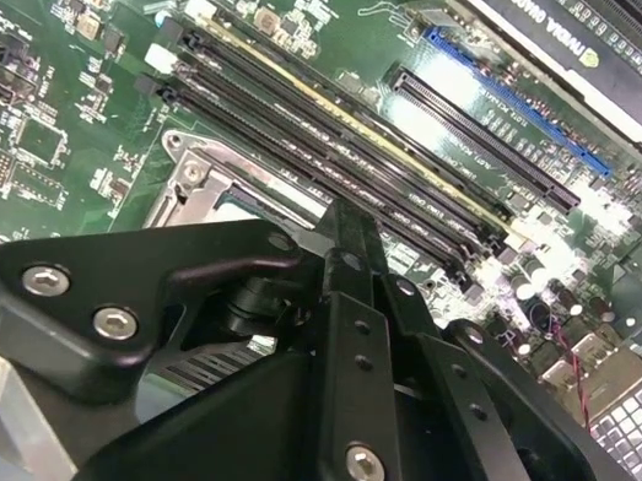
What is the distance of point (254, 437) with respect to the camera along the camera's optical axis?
67 mm

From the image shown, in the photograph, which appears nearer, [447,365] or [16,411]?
[16,411]

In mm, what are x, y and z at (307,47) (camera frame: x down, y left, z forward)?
(-71, 5, 180)

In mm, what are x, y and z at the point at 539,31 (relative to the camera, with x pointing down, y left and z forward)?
(-48, -50, 113)

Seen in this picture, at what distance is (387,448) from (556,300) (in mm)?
189

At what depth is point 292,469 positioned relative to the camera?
2.55 inches

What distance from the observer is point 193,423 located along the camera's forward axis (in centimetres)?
6.4

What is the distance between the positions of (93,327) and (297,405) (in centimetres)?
3.3

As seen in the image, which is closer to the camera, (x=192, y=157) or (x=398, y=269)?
(x=192, y=157)

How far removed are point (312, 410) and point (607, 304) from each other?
0.200m

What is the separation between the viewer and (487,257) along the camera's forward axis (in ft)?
0.670

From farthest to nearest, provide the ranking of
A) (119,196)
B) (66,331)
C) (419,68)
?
1. (119,196)
2. (419,68)
3. (66,331)

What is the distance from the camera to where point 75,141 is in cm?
19.4

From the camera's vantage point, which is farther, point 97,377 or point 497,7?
point 497,7

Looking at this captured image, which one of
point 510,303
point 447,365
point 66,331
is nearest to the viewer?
point 66,331

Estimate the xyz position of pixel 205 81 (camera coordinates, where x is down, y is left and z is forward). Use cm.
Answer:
(-5.9, 4.3, 18.1)

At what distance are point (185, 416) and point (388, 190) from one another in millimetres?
150

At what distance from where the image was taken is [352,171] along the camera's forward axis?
19.9cm

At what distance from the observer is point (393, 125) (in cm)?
19.2

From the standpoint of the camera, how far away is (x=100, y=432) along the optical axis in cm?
6.5

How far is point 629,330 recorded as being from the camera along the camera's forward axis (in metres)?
0.215

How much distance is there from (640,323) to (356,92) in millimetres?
158

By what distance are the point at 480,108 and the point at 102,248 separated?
0.509 feet
